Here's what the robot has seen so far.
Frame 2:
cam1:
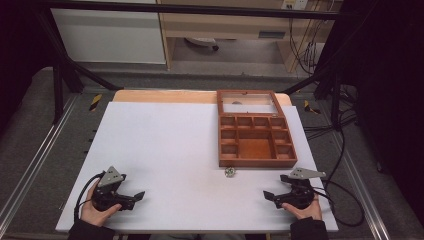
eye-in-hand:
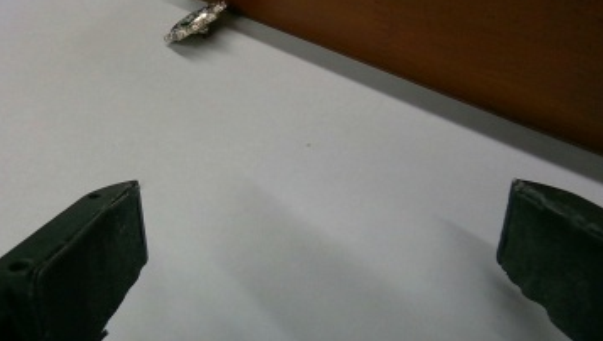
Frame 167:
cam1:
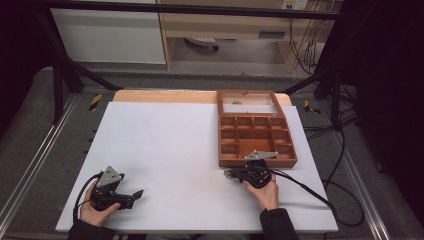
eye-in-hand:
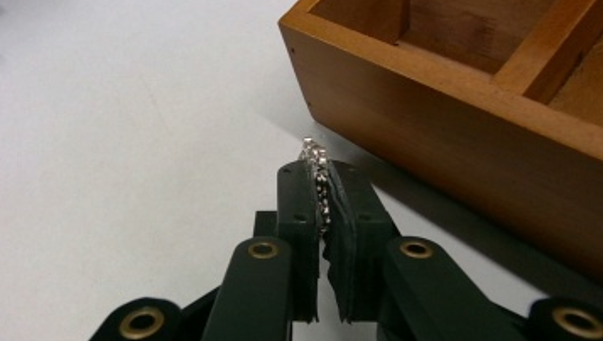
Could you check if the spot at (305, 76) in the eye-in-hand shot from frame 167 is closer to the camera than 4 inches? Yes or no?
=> No
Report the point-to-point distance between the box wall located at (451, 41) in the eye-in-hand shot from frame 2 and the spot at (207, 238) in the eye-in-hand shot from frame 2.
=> Estimated: 4.1 inches.
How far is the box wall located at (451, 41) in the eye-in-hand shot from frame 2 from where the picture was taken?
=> 4.8 inches from the camera.
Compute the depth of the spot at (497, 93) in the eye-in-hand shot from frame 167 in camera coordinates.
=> The spot at (497, 93) in the eye-in-hand shot from frame 167 sits about 3.2 inches away.
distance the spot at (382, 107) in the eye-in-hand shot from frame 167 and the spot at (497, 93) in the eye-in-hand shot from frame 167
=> Looks like 1.3 inches.
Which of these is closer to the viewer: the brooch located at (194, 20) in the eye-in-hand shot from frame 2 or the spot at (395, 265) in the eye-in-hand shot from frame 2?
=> The closer one is the spot at (395, 265) in the eye-in-hand shot from frame 2.
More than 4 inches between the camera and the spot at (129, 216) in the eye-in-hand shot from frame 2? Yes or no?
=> No
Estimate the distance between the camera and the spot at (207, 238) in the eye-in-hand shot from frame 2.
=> Its depth is about 4.9 inches.
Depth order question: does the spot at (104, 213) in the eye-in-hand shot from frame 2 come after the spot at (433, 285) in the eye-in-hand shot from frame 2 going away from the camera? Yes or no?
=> No
